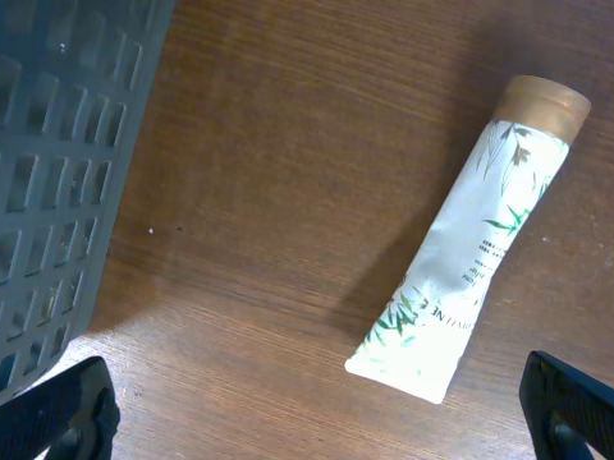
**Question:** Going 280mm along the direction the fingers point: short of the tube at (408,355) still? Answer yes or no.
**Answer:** no

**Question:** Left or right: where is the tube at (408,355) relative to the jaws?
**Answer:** right

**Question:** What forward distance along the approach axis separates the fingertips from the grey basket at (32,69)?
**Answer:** 114mm

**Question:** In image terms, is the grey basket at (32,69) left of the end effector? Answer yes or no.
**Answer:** yes

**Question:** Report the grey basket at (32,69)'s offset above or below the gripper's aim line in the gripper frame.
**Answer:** up: 57mm

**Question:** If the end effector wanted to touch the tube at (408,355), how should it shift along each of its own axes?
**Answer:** right: 57mm, down: 116mm, forward: 131mm

